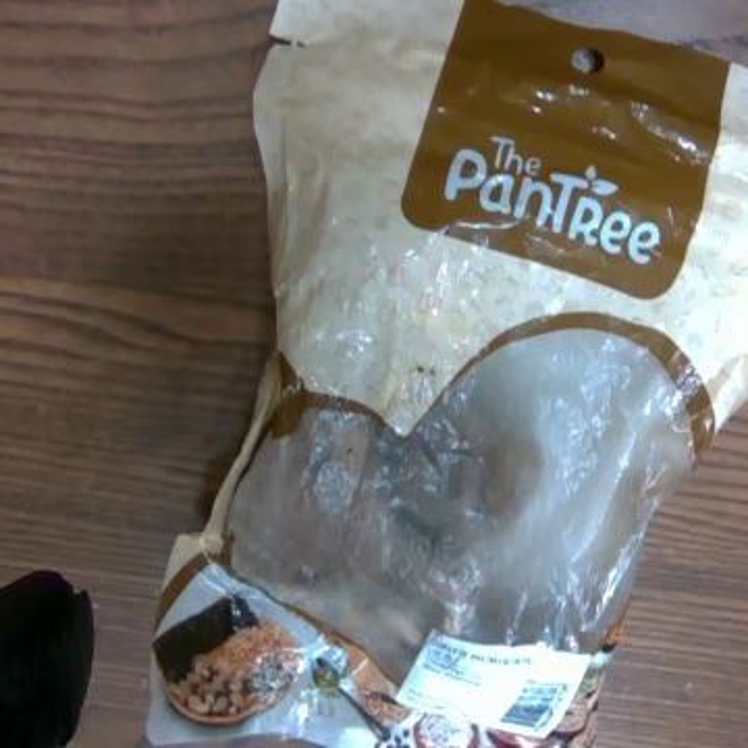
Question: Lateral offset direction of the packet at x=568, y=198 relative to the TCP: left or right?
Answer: right

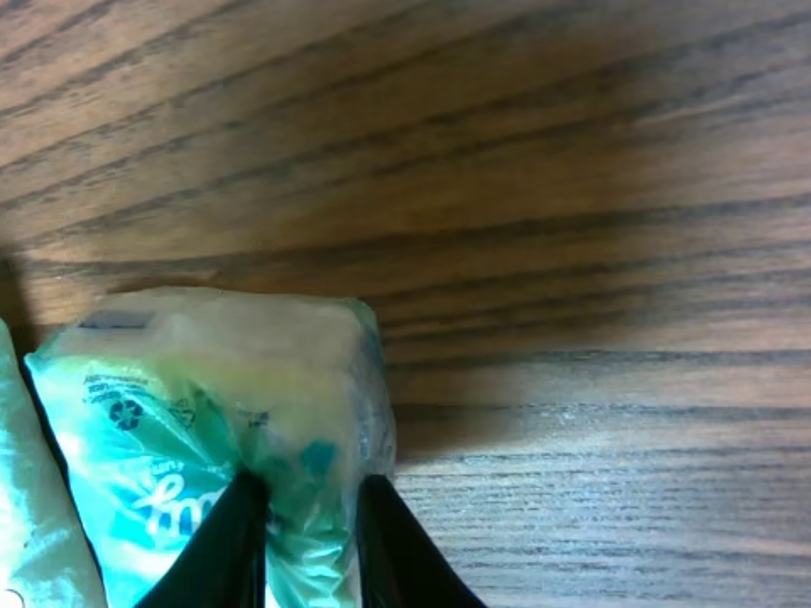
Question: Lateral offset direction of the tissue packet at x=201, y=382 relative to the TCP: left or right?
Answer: left

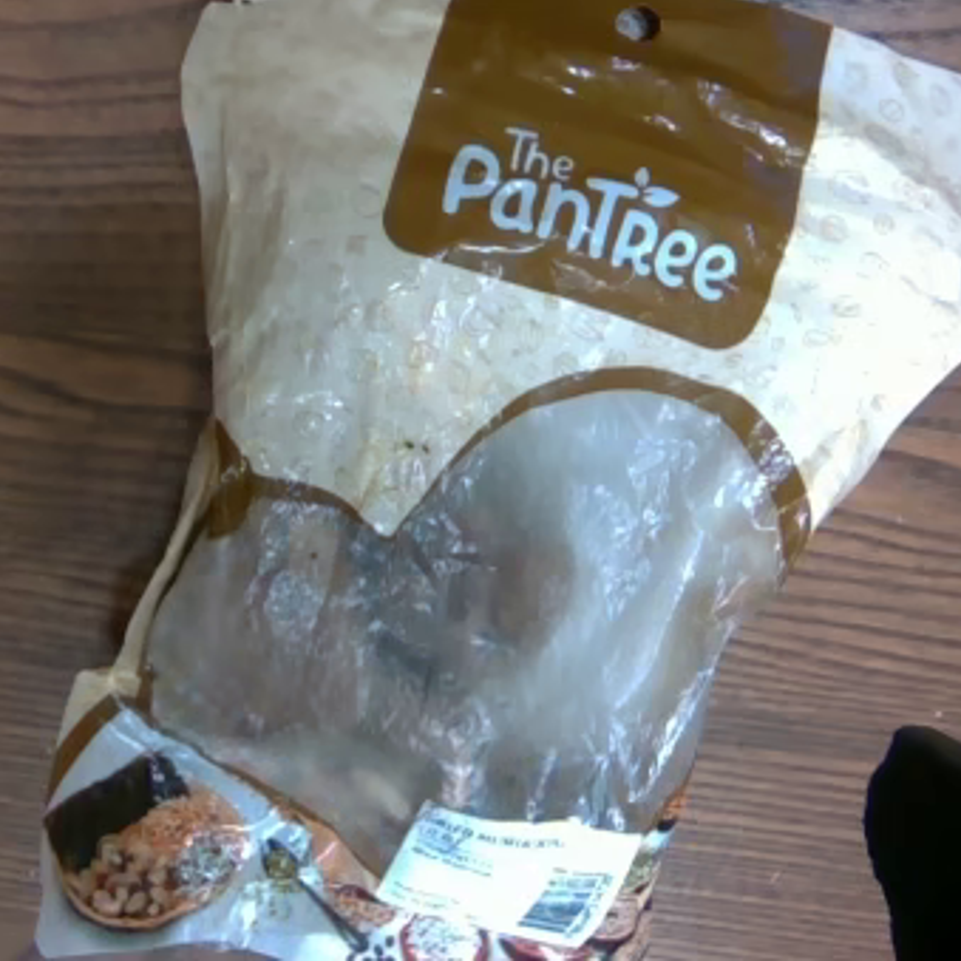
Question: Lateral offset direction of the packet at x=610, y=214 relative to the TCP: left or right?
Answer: right

